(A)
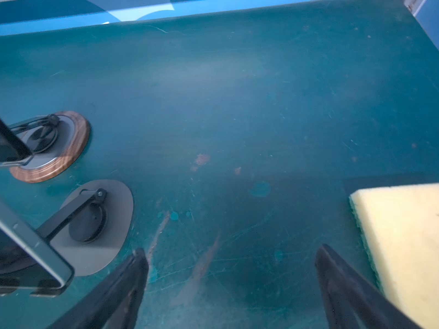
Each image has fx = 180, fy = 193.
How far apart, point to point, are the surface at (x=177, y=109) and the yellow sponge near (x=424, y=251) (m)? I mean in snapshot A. 0.256
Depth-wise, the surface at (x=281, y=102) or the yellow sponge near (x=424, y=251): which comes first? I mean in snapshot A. yellow sponge near (x=424, y=251)
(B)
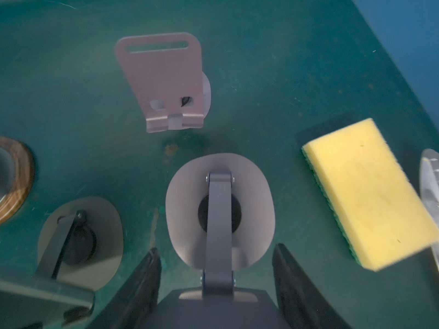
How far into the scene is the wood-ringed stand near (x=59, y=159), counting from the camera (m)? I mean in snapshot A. 0.220
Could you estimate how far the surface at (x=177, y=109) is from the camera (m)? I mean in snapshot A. 0.238
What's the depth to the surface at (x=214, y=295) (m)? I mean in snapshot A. 0.153
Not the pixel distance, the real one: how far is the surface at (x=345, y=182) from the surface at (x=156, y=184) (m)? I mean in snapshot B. 0.186
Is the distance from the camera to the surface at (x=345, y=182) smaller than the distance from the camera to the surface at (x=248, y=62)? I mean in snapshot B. yes
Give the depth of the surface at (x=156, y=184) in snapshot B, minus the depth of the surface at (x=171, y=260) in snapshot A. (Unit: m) 0.029
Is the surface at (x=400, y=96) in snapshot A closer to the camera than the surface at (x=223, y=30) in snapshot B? yes
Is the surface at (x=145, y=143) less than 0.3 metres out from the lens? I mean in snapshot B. yes
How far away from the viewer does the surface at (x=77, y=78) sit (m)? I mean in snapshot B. 0.219
